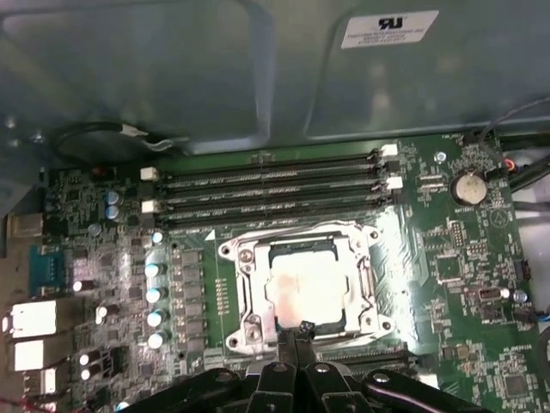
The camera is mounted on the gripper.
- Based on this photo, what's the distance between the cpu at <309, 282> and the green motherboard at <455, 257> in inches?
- 3.9 inches
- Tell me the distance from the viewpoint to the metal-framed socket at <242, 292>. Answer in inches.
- 8.3 inches
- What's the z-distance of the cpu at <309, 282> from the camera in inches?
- 8.1 inches
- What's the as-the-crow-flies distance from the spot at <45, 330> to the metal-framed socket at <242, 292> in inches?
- 4.3 inches
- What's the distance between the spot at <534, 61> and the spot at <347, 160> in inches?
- 4.1 inches
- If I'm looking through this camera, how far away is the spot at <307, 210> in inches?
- 8.6 inches
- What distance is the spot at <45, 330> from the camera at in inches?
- 7.1 inches
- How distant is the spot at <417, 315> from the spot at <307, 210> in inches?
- 3.8 inches
